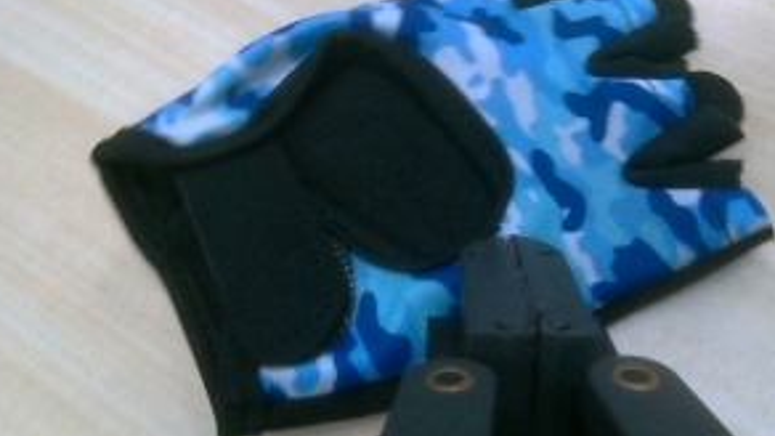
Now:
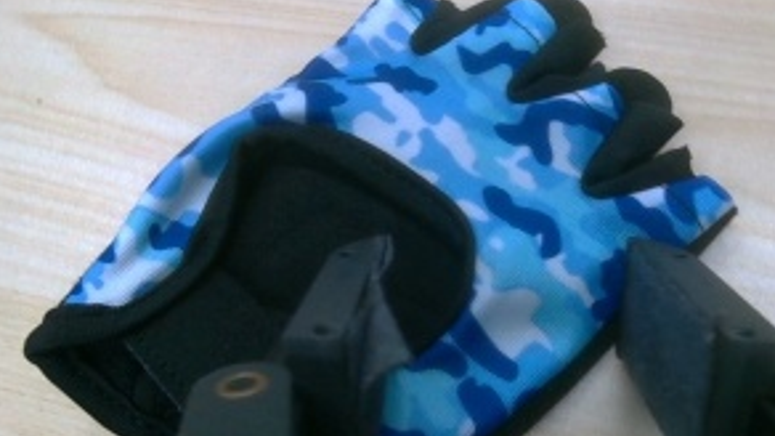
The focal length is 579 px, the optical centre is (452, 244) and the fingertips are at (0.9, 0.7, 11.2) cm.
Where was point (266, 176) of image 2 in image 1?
[343, 74]
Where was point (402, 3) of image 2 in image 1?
out of view
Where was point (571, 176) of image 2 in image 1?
[617, 159]
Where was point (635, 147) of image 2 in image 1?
[689, 146]
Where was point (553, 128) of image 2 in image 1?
[615, 109]
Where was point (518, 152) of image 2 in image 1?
[576, 124]
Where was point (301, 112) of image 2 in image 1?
[392, 29]
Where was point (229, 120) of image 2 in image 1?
[327, 16]
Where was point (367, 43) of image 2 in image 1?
out of view
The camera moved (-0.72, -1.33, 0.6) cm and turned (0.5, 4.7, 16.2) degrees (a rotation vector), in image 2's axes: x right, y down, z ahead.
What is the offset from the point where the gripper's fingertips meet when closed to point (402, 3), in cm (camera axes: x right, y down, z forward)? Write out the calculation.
In image 1: out of view, so can't triangulate
Estimated depth ≈ 13.1 cm
Right of the camera = (x - centre x) × depth / focal length = (402 - 452) × 13.1 / 579 = -1.1 cm
Down from the camera = (y - centre y) × depth / focal length = (3 - 244) × 13.1 / 579 = -5.5 cm
Offset = (right, down, depth) - fingertips = (-1.1, -5.5, 13.1) - (0.9, 0.7, 11.2) = (-2.0, -6.2, 1.9) cm
Between the fingers? no
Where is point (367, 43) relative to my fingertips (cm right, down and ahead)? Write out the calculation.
In image 1: out of view, so can't triangulate
Estimated depth ≈ 11.9 cm
Right of the camera = (x - centre x) × depth / focal length = (367 - 452) × 11.9 / 579 = -1.7 cm
Down from the camera = (y - centre y) × depth / focal length = (43 - 244) × 11.9 / 579 = -4.1 cm
Offset = (right, down, depth) - fingertips = (-1.7, -4.1, 11.9) - (0.9, 0.7, 11.2) = (-2.6, -4.8, 0.7) cm
Between the fingers? no
